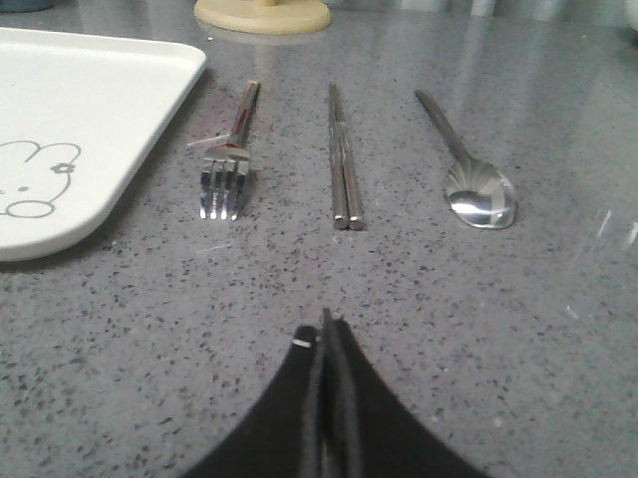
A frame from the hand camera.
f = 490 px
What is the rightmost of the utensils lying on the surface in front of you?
It is a metal spoon.
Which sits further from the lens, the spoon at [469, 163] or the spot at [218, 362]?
spoon at [469, 163]
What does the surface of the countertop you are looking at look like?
It is grey with a speckled, granite-like pattern.
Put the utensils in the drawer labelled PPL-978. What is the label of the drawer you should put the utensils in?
The drawer is labelled PPL-978.
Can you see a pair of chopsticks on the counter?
Yes, a pair of metal chopsticks is lying on the counter.
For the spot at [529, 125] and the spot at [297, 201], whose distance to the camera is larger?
spot at [529, 125]
